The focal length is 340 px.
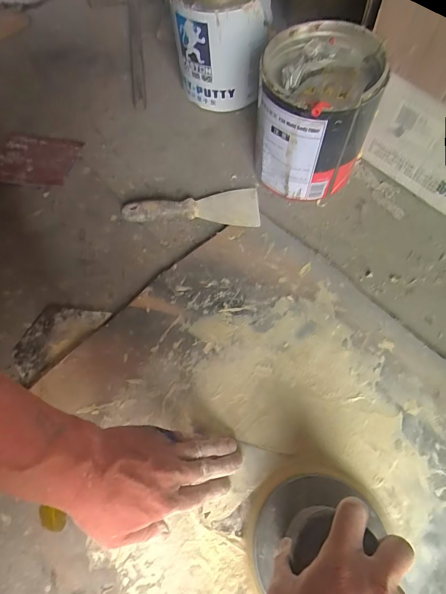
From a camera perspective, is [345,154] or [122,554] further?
[345,154]

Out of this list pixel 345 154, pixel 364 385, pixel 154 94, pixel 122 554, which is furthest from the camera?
pixel 154 94

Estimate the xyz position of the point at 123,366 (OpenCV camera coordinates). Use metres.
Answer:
(-0.120, 0.084, 0.412)

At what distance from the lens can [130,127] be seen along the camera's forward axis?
0.63 m

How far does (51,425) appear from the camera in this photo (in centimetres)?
25.1

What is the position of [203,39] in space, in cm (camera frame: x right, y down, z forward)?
(-2.9, -37.4, 49.3)

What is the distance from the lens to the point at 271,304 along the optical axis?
439 mm

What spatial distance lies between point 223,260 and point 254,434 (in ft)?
0.74

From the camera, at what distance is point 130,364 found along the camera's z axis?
41.2cm

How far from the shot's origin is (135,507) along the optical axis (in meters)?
0.28

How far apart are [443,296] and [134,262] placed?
1.388 feet

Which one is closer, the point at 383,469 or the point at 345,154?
the point at 383,469

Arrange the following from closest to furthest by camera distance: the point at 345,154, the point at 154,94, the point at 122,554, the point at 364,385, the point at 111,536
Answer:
the point at 111,536
the point at 122,554
the point at 364,385
the point at 345,154
the point at 154,94

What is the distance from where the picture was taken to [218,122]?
0.59 meters

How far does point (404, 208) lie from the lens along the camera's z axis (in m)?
0.50

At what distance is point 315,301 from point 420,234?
0.19 metres

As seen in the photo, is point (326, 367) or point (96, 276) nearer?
point (326, 367)

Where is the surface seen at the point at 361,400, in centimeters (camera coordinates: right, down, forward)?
(15.9, 11.9, 38.6)

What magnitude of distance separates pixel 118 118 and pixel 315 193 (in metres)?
0.39

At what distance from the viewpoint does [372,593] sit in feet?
0.72

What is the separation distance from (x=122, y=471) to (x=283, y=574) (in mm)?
149

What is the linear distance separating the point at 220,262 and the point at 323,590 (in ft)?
1.15

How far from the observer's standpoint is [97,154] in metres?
0.56
